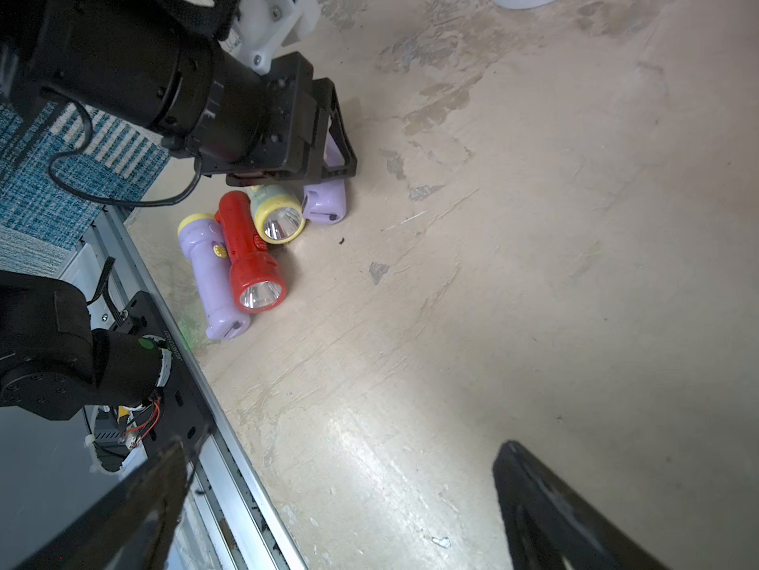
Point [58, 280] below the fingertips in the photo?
no
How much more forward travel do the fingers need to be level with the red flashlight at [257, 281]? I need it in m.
about 0.178m
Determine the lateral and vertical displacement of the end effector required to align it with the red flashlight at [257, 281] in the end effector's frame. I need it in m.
left 0.073m and down 0.032m
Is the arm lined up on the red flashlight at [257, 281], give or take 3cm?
no
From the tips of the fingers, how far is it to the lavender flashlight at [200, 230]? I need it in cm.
about 28.3cm
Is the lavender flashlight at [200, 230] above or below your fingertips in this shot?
above
